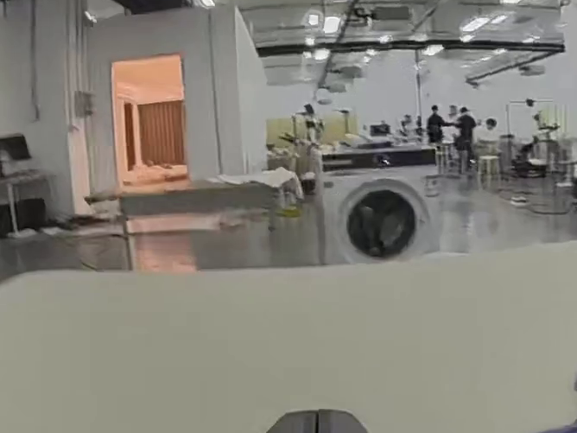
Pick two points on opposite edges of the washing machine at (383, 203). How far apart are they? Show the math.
Actual span ~ 61.0 cm
Edges: (320, 208), (440, 199)
Span in pixels = sqrt((440 - 320)**2 + (208 - 199)**2) = 120 px
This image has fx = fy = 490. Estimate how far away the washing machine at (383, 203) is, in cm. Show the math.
Distance from the camera = focal length * actual span / span in pixels = 490 * 61.0 / 120 = 249.1 cm
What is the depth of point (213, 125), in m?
7.240
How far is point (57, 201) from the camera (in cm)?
639.1
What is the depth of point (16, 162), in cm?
569.0
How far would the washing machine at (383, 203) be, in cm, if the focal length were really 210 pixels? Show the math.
Distance from the camera = focal length * actual span / span in pixels = 210 * 61.0 / 120 = 106.8 cm
